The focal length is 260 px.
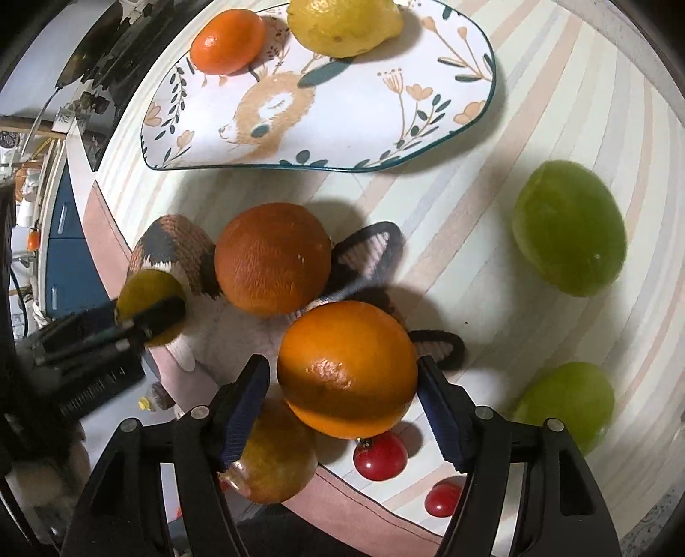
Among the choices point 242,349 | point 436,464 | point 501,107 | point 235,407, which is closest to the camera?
point 235,407

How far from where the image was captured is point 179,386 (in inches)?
7.68

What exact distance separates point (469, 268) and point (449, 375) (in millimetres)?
57

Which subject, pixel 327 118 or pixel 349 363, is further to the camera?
pixel 327 118

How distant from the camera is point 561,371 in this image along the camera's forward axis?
0.09m

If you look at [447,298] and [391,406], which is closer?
[391,406]

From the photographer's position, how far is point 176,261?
0.600 feet

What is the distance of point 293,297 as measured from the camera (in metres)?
0.11

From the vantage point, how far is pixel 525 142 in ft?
0.34

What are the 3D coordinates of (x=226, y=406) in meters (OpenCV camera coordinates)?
(-0.036, 0.037, 0.074)

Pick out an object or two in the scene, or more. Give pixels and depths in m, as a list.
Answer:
- brownish-yellow fruit (274, 459): 0.111 m
- dark orange (271, 257): 0.102 m

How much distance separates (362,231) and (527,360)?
0.12 m

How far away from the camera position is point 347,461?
152mm

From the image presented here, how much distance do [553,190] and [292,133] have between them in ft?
0.45

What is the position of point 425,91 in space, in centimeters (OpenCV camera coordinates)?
(4.7, -11.1, 11.0)

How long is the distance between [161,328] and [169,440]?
9.7cm

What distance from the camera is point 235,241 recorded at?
0.10 meters

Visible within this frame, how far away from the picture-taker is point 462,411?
0.07m
